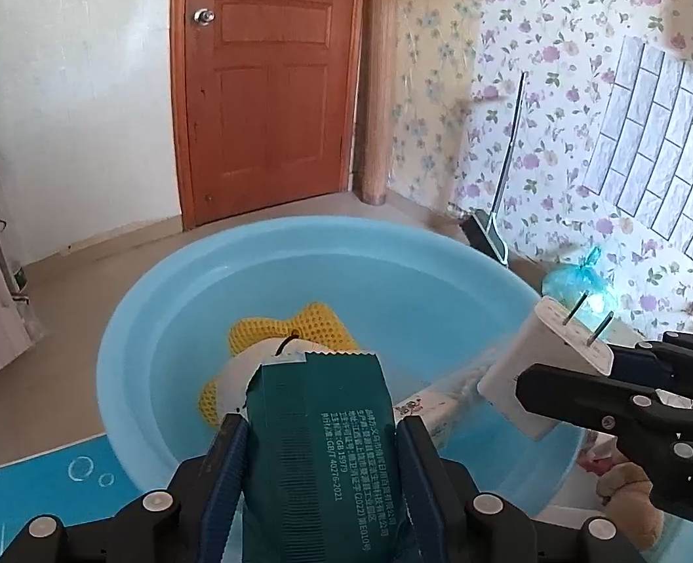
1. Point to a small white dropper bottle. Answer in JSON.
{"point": null}
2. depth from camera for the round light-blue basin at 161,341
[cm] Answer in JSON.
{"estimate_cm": 20.6}
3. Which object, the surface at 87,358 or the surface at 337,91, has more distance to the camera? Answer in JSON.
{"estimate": "surface at 337,91"}
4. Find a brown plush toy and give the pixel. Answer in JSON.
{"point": [630, 499]}
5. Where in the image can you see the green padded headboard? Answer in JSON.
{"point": null}
